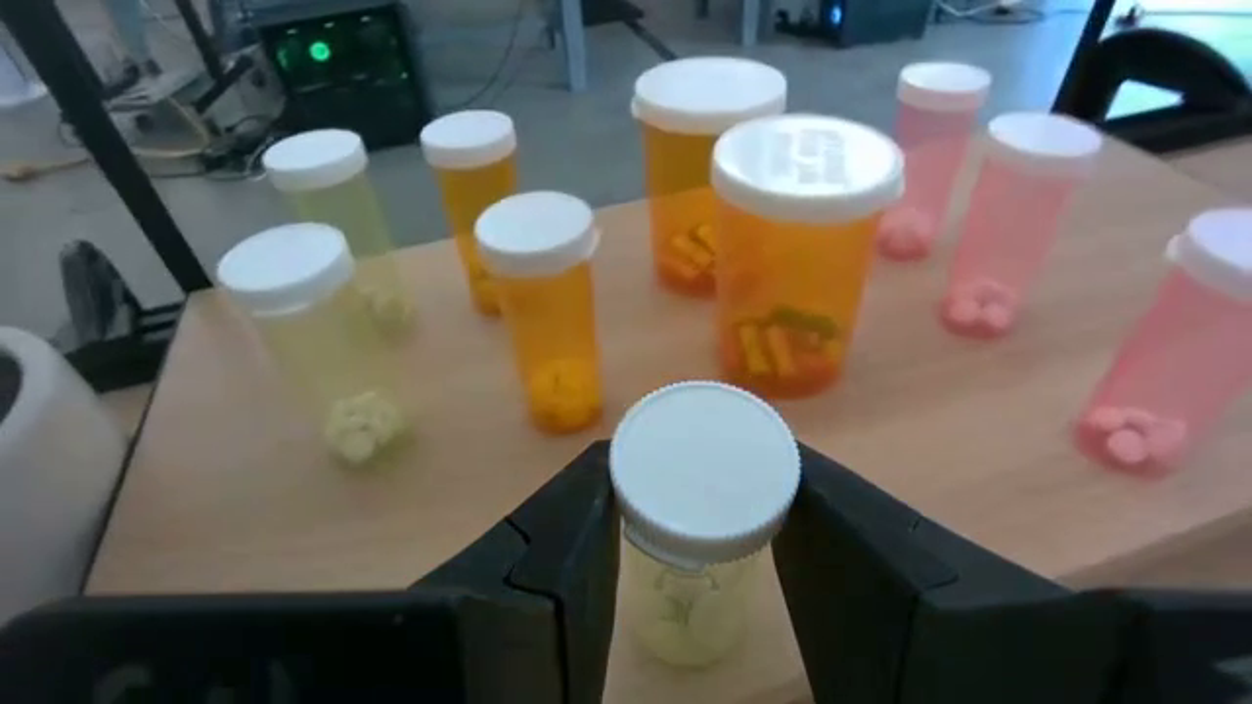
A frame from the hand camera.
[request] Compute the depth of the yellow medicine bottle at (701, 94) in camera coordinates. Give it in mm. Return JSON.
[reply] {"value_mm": 184}
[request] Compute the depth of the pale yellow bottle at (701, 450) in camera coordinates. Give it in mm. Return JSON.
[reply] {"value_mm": 92}
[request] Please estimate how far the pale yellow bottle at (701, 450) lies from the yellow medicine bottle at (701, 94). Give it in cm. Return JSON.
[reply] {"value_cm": 12.9}
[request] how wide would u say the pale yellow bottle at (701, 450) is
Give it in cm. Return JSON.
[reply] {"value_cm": 2.1}
